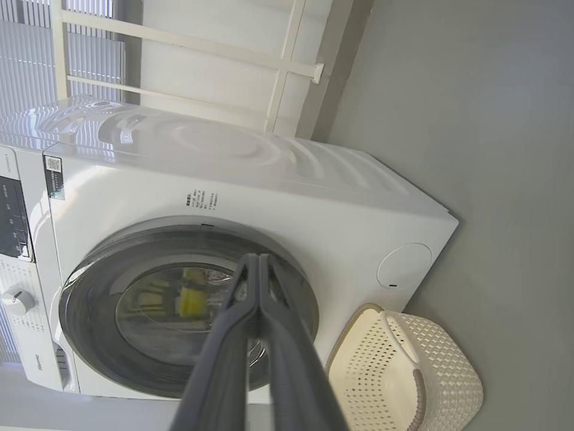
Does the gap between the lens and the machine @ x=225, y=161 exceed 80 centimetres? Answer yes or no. no
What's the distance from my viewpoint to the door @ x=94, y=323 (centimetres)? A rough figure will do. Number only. 47
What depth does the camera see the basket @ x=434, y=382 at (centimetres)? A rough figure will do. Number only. 41
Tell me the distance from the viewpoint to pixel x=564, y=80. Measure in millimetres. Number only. 414
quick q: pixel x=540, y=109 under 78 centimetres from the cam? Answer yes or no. yes
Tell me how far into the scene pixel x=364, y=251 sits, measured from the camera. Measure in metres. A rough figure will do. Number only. 0.52
